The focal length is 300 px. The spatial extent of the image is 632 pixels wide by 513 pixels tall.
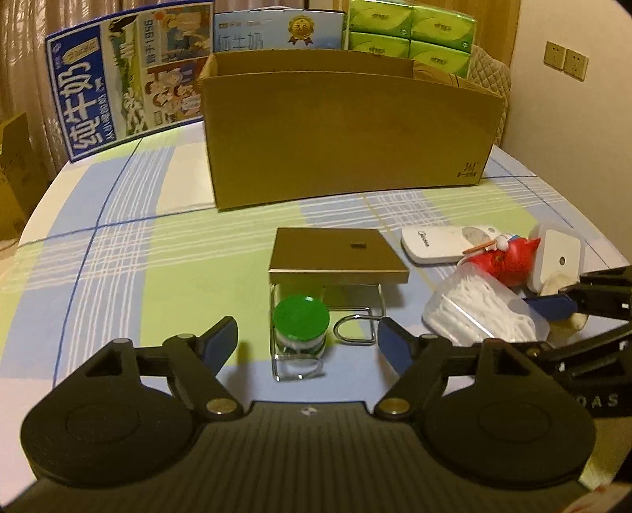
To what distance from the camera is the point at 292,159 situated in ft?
0.839

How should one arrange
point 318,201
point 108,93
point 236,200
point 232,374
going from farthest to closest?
point 108,93 > point 318,201 > point 236,200 > point 232,374

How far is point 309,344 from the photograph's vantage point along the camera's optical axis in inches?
5.80

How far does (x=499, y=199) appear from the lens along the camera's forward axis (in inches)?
12.84

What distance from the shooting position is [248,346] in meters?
0.172

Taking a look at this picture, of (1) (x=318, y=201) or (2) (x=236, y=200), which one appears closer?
(2) (x=236, y=200)

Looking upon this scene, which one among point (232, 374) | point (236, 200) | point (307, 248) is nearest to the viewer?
point (232, 374)

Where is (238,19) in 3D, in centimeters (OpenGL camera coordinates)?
(-12.5, 41.3, -39.6)

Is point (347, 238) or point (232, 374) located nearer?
point (232, 374)

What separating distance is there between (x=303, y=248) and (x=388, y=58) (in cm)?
38.3

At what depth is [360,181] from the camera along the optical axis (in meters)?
0.295

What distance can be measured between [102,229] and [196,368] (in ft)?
0.833

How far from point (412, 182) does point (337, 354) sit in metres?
0.224

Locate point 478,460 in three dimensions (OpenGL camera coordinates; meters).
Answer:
(0.032, -0.040, -0.038)

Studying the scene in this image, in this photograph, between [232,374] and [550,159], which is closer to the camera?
[232,374]

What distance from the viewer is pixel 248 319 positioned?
0.188m

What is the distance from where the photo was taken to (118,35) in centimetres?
27.4

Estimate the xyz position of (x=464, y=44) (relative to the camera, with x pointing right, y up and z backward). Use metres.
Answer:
(0.315, 0.414, -0.423)

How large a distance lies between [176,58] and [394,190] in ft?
1.275

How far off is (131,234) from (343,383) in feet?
0.744

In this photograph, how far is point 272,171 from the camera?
0.853 ft

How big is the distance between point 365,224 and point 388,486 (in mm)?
245

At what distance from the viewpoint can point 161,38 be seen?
320 millimetres
